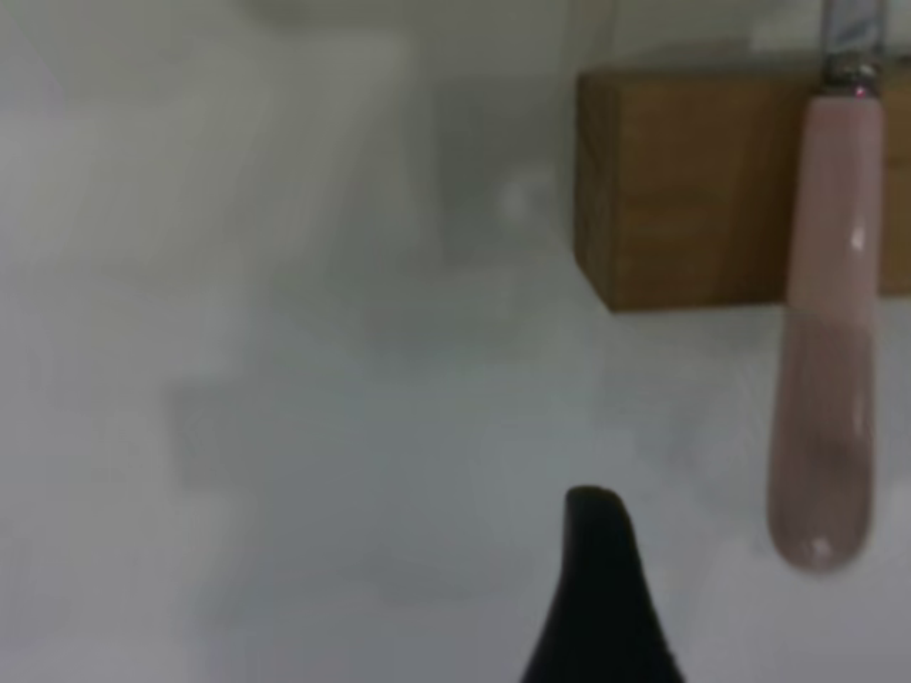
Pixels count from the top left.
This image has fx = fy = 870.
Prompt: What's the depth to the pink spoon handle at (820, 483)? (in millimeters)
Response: The pink spoon handle at (820, 483) is at a depth of 112 mm.

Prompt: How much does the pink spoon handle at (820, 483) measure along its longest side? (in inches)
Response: The span of the pink spoon handle at (820, 483) along its longest direction is 2.4 in.

